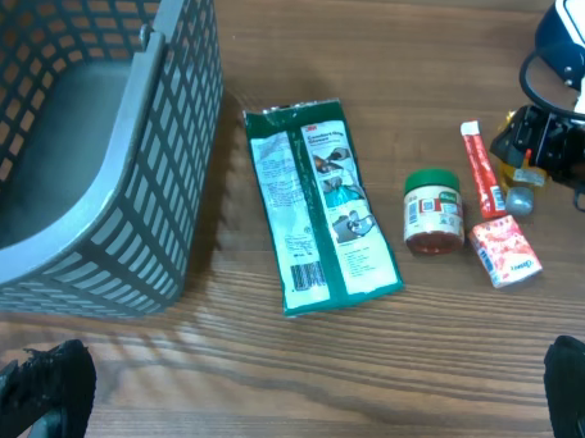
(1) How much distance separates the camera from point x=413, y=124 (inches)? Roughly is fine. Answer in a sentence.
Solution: The depth is 23 inches.
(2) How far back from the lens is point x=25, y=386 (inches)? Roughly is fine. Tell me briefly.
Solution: 3 inches from the camera.
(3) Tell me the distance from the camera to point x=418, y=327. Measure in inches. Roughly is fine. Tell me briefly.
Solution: Approximately 18 inches.
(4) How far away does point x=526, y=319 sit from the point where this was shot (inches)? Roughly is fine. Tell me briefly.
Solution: Roughly 18 inches.
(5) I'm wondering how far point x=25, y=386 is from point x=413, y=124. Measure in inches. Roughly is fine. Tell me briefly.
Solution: roughly 23 inches
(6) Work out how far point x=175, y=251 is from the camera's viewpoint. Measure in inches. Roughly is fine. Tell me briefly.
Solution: Depth: 16 inches.
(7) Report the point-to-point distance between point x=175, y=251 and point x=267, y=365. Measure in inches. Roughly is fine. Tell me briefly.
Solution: Roughly 6 inches in a straight line.
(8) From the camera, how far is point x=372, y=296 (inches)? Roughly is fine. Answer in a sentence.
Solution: Point x=372, y=296 sits about 18 inches away.
